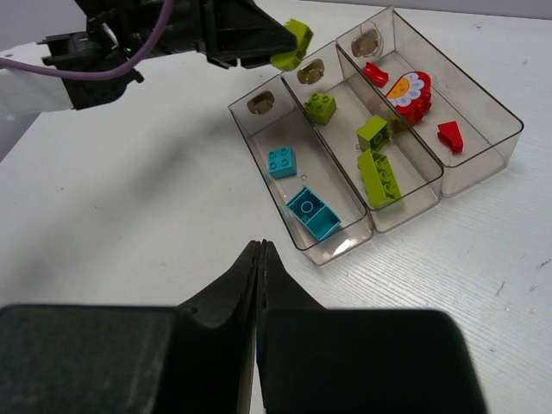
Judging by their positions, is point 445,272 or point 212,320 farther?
point 445,272

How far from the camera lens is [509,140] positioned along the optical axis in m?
0.300

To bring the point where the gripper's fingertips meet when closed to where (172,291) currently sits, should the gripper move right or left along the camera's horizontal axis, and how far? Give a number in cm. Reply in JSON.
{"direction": "left", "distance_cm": 12.7}

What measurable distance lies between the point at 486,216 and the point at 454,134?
0.094 m

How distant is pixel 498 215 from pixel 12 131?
36.75 inches

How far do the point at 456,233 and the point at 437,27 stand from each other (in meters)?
0.297

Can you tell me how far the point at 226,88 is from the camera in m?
0.556

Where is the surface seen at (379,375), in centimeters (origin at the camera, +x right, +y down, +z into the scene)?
(0.9, 1.5, 3.0)

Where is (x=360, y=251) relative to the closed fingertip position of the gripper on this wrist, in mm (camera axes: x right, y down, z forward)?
(98, 26, 218)

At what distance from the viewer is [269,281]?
9.8 cm

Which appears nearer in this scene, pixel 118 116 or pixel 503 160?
pixel 503 160

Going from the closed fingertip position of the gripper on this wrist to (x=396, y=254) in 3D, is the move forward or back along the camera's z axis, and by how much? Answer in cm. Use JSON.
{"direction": "forward", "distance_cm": 20.3}

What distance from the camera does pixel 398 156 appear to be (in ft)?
1.293

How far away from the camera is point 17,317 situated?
0.109ft

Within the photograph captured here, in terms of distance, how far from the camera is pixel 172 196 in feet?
1.643

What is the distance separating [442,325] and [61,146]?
785 millimetres

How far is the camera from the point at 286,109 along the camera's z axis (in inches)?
18.75

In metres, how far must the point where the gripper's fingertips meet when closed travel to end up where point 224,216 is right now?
0.309

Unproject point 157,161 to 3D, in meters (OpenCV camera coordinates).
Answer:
(-0.192, -0.081, 0.544)

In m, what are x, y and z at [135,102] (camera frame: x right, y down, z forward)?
(-0.265, -0.207, 0.633)

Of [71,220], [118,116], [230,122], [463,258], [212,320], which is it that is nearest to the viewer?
[212,320]

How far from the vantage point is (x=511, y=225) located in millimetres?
324

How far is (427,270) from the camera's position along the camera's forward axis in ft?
1.099

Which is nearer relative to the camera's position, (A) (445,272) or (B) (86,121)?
(A) (445,272)

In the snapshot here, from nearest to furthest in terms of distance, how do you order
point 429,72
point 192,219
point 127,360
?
point 127,360
point 429,72
point 192,219

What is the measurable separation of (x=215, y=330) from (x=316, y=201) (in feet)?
1.087
